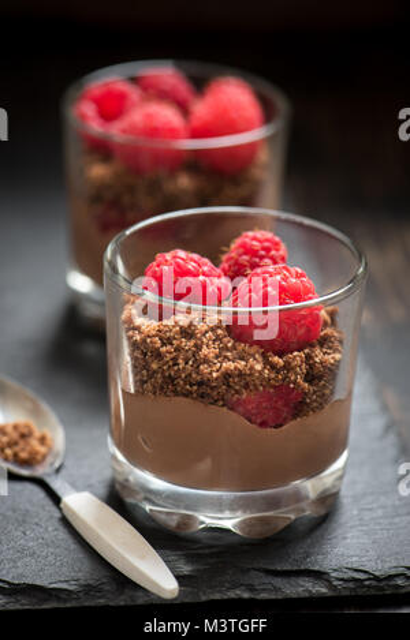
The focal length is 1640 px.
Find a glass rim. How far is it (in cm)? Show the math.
Position in the image: (241, 310)
Edge pixels: (104, 258), (366, 266)
Size in the image = √((366 - 104)² + (266 - 258)²) = 262 px
True size ≈ 7.3 cm
Depth = focal length × true size / size in the image = 1640 × 7.3 / 262 = 45.7 cm
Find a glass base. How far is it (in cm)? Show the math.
Position in the image: (226, 502)
Edge pixels: (122, 497), (332, 502)
Size in the image = √((332 - 122)² + (502 - 497)²) = 210 px
True size ≈ 6.1 cm
Depth = focal length × true size / size in the image = 1640 × 6.1 / 210 = 47.6 cm
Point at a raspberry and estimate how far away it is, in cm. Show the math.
Position in the image: (227, 120)
Edge pixels: (226, 172), (227, 78)
Size in the image = √((227 - 226)² + (172 - 78)²) = 94 px
True size ≈ 3.4 cm
Depth = focal length × true size / size in the image = 1640 × 3.4 / 94 = 59.3 cm
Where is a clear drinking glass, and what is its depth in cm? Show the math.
Position in the image: (196, 396)
Edge pixels: (223, 527), (231, 208)
Size in the image = √((231 - 223)² + (527 - 208)²) = 319 px
True size ≈ 9.1 cm
Depth = focal length × true size / size in the image = 1640 × 9.1 / 319 = 46.8 cm
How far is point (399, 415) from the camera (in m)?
0.544
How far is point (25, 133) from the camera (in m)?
0.741
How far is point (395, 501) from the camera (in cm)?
49.3
